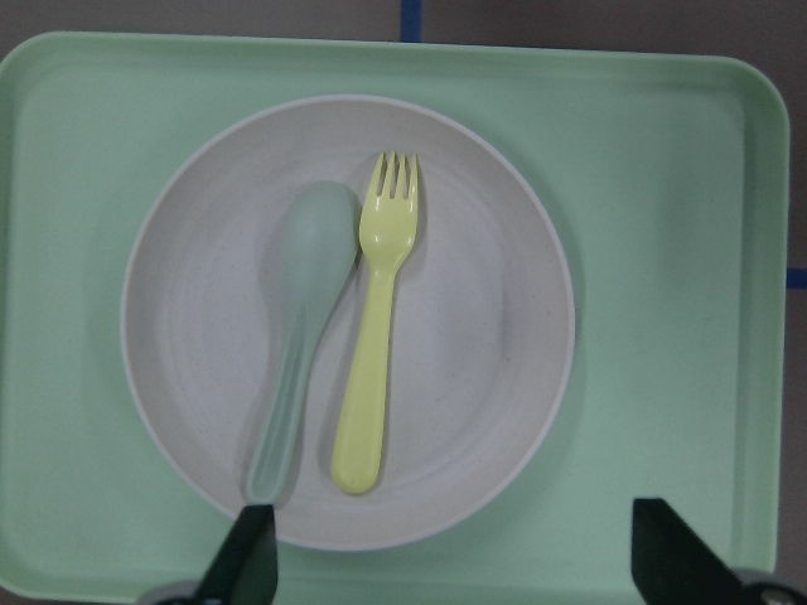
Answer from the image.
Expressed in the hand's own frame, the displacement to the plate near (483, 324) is 0.9 inches to the right, 1.4 inches up and 4.9 inches forward.
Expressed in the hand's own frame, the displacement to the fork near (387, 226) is 0.8 inches to the left, 3.2 inches up and 4.7 inches forward.
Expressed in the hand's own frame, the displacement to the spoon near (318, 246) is 2.1 inches to the left, 2.9 inches up and 4.5 inches forward.
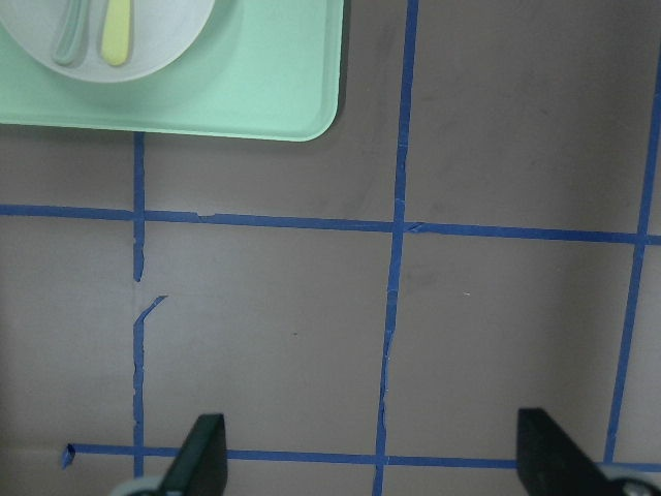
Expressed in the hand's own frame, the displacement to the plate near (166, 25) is 6.3 inches to the left, 9.0 inches up and 11.2 inches forward.
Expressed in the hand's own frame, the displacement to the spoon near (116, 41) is 8.1 inches to the left, 8.4 inches up and 11.1 inches forward.
